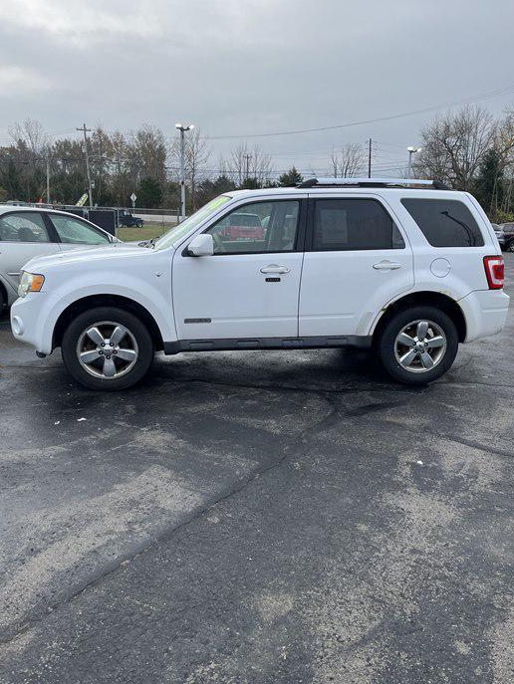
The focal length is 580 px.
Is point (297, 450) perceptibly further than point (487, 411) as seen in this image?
No

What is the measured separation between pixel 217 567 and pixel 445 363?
376 cm

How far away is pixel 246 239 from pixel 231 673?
405 centimetres

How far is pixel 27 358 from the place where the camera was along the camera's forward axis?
22.9 feet

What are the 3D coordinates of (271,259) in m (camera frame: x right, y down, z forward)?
(0.14, -0.80, 5.53)

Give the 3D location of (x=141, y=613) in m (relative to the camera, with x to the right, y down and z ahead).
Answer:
(-0.51, 1.21, 2.58)

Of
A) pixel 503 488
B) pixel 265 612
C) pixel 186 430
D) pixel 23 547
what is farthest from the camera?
pixel 186 430

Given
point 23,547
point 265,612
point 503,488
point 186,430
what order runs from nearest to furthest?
point 265,612 → point 23,547 → point 503,488 → point 186,430

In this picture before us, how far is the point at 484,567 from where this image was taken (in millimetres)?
2931

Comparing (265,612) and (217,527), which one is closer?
(265,612)

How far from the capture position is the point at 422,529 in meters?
3.28

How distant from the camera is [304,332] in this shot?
5690 millimetres

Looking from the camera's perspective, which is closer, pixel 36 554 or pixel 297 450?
pixel 36 554

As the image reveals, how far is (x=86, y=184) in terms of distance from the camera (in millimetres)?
73690

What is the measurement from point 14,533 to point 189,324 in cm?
272

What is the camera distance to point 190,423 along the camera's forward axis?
15.9ft

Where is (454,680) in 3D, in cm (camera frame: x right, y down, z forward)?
(76, 130, 222)

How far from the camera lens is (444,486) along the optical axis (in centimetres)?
379

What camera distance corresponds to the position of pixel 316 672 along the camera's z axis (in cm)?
226

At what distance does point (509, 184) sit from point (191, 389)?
65.6m

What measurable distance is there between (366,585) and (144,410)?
9.42 ft

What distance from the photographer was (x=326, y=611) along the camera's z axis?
260 cm

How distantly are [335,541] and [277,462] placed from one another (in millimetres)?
1025
